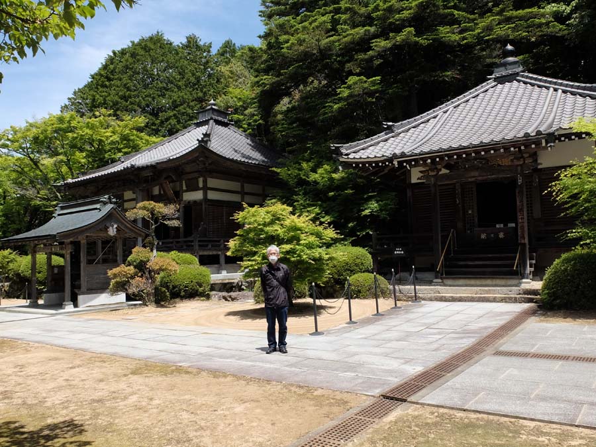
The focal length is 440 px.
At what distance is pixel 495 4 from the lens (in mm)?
21562

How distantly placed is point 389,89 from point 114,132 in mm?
18130

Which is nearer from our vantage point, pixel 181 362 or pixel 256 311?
pixel 181 362

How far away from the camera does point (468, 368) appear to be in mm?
5824

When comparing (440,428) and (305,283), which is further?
(305,283)

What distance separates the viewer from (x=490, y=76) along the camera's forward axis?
1819 cm

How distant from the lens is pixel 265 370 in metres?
6.17

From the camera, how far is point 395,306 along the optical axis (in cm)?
1220

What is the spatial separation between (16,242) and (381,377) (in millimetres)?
15350

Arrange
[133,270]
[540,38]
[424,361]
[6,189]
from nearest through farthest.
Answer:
[424,361] < [133,270] < [540,38] < [6,189]

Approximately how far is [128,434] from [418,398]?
2.96m

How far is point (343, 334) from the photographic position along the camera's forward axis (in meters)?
8.68

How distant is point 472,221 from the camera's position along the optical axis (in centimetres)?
1606

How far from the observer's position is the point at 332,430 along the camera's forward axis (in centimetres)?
400

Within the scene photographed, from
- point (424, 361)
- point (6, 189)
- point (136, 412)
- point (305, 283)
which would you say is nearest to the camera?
point (136, 412)

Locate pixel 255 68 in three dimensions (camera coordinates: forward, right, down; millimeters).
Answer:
(22766, -2222, -8061)

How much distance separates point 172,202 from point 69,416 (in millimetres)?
18282

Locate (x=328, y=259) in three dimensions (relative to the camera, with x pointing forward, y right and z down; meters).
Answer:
(11.73, 0.81, 0.96)

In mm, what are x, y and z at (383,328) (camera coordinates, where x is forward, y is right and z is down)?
(9188, 1800, 2196)

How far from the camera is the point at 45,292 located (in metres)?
16.9

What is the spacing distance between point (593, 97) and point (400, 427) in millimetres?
14854

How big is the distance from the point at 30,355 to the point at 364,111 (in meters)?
16.6

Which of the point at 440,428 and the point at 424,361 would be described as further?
the point at 424,361
